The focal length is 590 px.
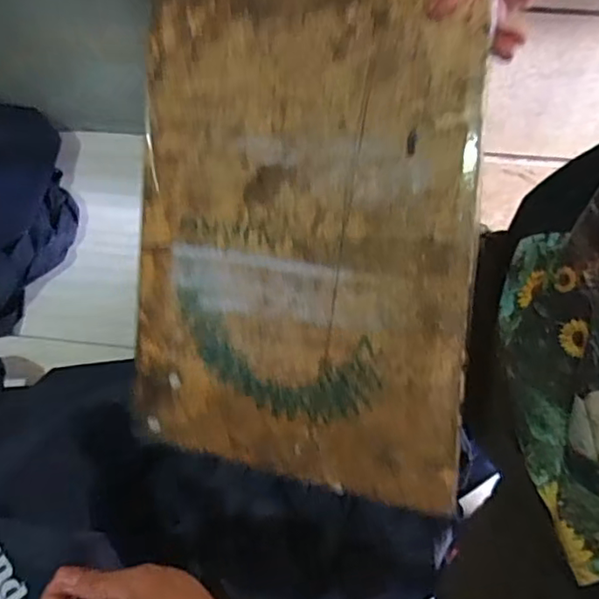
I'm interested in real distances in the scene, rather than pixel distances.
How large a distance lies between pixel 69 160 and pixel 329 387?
0.77 meters

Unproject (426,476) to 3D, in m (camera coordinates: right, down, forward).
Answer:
(0.093, 0.127, 0.433)

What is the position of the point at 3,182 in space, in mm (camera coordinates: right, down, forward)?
(-487, -195, 965)

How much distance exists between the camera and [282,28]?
0.44 m

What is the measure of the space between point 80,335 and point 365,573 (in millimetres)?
544

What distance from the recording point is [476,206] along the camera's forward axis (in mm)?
401

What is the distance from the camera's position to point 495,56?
38.3 centimetres

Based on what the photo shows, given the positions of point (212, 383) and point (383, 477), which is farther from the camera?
point (212, 383)

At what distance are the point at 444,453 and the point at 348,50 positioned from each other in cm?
30.2

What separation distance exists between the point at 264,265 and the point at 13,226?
620 millimetres

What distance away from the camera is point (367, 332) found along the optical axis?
441mm

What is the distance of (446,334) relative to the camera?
1.371ft

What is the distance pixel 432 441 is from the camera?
0.43m

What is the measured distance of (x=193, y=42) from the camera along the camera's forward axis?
18.58 inches

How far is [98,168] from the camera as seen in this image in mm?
1025

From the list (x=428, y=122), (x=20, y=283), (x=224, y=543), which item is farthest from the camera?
(x=20, y=283)

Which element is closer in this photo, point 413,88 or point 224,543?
point 413,88

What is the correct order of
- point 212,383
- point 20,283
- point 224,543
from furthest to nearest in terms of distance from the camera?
point 20,283 > point 224,543 > point 212,383

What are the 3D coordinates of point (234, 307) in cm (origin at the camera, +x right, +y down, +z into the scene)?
(-5.3, 0.5, 48.6)

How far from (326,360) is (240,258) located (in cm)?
10.8

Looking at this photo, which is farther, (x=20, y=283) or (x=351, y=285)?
(x=20, y=283)

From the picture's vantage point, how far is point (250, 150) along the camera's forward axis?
458 mm

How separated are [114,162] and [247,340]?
67.4 centimetres
